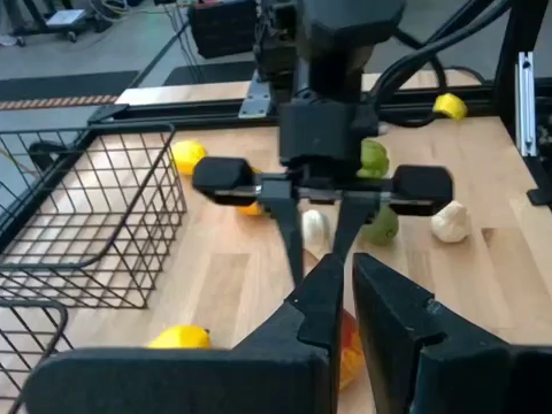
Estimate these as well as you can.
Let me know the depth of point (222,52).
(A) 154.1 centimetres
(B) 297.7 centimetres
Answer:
B
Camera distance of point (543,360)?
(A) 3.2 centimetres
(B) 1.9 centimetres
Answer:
A
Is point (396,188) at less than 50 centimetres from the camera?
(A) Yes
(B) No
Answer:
A
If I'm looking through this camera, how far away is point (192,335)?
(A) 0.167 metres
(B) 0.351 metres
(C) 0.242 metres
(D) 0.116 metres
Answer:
B
